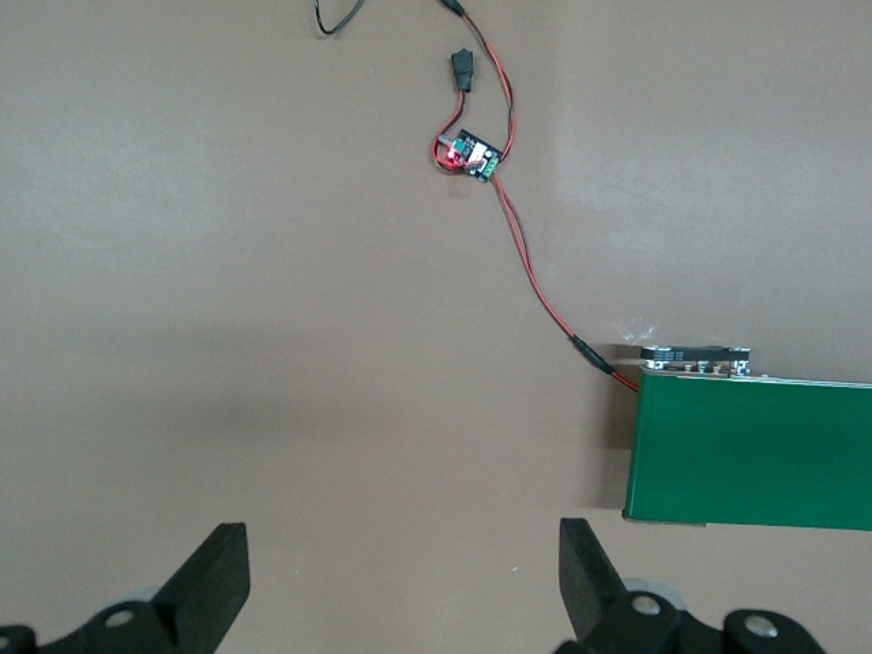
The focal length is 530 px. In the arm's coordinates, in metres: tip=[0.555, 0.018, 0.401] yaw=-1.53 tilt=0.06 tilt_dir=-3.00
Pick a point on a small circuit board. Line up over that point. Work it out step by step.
Small circuit board: pixel (470, 153)
Spot straight below the gripper: (428, 333)
Gap right in the image: about 0.048 m
Gap up in the image: about 0.184 m
Image right, in the arm's axes = (cos(yaw), sin(yaw)) = (cos(-1.53), sin(-1.53)) = (0.041, -0.999)
Image up, in the arm's axes = (-sin(yaw), cos(yaw)) = (0.999, 0.041)
Move = gap right * image right + gap up * image up = 0.048 * (0.041, -0.999) + 0.184 * (0.999, 0.041) = (0.186, -0.040) m
New position = tip + move = (0.555, 0.018) + (0.186, -0.040) = (0.741, -0.022) m
Distance to move = sqrt(0.186^2 + (-0.040)^2) = 0.190 m
Lined up to begin with (within 0.02 m)? 0.190 >= 0.02, so no
